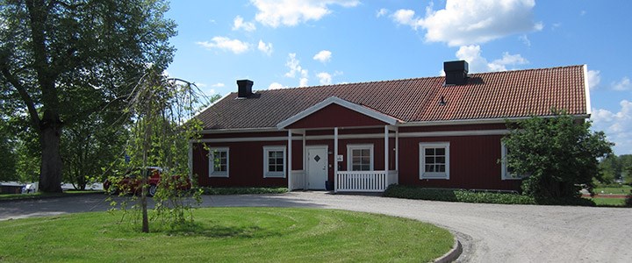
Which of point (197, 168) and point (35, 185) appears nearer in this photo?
point (197, 168)

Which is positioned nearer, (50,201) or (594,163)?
(594,163)

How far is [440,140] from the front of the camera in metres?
21.8

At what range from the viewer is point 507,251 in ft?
30.7

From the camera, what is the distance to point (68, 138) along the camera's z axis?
3797cm

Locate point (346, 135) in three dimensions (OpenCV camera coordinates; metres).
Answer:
(1.33, 0.17, 23.91)

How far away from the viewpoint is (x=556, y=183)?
1823cm

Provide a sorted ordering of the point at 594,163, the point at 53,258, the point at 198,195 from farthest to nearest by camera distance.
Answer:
the point at 594,163 > the point at 198,195 > the point at 53,258

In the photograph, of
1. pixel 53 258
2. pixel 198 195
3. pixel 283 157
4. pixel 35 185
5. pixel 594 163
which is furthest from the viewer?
pixel 35 185

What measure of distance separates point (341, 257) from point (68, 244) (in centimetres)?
463

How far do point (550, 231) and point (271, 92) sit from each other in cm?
2026

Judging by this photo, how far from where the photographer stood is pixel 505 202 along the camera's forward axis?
720 inches

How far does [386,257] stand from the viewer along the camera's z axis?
8.09 meters

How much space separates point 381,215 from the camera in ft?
44.8

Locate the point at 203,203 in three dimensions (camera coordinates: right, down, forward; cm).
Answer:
(-380, 244, 1836)

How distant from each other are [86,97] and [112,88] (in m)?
1.22

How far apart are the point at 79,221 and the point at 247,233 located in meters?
4.34

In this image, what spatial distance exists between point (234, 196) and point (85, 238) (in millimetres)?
12556

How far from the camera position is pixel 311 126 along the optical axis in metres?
23.0

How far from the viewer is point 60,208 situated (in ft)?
58.3

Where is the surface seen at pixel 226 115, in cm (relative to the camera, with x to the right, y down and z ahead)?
(-451, -82, 2764)

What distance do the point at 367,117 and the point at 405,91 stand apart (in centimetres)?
456

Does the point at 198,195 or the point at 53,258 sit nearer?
the point at 53,258
